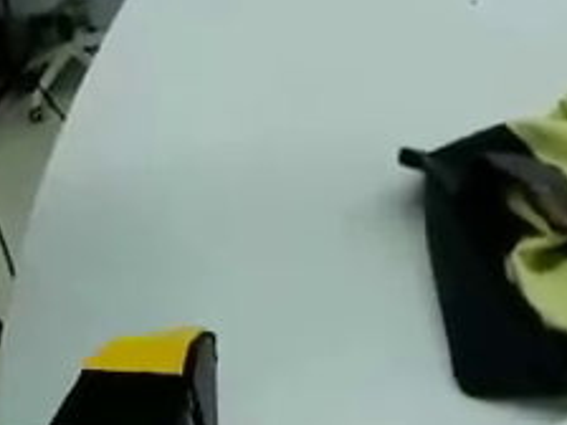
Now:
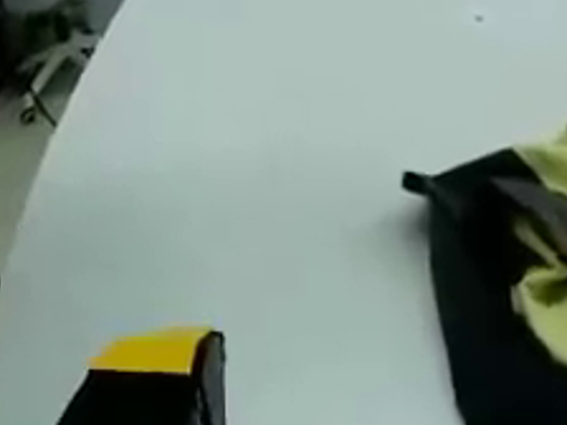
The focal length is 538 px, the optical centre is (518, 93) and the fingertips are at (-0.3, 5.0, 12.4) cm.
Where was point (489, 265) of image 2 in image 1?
[482, 236]
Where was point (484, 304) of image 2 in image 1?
[478, 274]
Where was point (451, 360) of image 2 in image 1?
[447, 328]
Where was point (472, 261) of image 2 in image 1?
[466, 233]
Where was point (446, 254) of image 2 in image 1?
[441, 226]
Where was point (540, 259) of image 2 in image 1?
[532, 228]
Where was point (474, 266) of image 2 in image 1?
[468, 237]
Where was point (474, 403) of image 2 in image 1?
[470, 370]
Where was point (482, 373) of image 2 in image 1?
[477, 340]
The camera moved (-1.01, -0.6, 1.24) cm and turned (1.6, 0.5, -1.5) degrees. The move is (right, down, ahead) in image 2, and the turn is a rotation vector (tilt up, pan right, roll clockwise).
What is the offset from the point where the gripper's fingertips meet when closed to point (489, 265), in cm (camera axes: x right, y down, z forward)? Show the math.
In image 1: (482, 236)
Lens distortion: small
With the camera's turn undone = (482, 236) rotated by (-1.6, -0.5, 1.5) degrees = (473, 251)
Parallax in x = 473 − 489 = -16 px
Pixels from centre = 473 − 518 = -45 px
Depth = (focal length × move right − pixels from centre × move ahead) ÷ parallax = (538 × (-1.01) − (-45) × 1.24) ÷ (-16) = (-543.38 − (-55.8)) ÷ (-16) = -487.58 ÷ (-16) = 30.5 cm
Right of the camera ≈ -1.7 cm
Down from the camera ≈ 10.1 cm
From the fingertips = (right, down, depth) − fingertips = (-1.7, 10.1, 30.5) − (-0.3, 5.0, 12.4) = (-1.4, 5.1, 18.1) cm
Would closing now pinch that exact spot? no
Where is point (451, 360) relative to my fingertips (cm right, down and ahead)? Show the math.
In image 1: (447, 328)
Lens distortion: noticeable, but triangulation still works here
With the camera's turn undone = (447, 328) rotated by (-1.6, -0.5, 1.5) degrees = (435, 344)
Parallax in x = 435 − 451 = -16 px
Pixels from centre = 435 − 518 = -83 px
Depth = (focal length × move right − pixels from centre × move ahead) ÷ parallax = (538 × (-1.01) − (-83) × 1.24) ÷ (-16) = (-543.38 − (-102.92)) ÷ (-16) = -440.46 ÷ (-16) = 27.5 cm
Right of the camera ≈ -3.7 cm
Down from the camera ≈ 15.1 cm
From the fingertips = (right, down, depth) − fingertips = (-3.7, 15.1, 27.5) − (-0.3, 5.0, 12.4) = (-3.4, 10.1, 15.1) cm
Would closing now pinch that exact spot? no
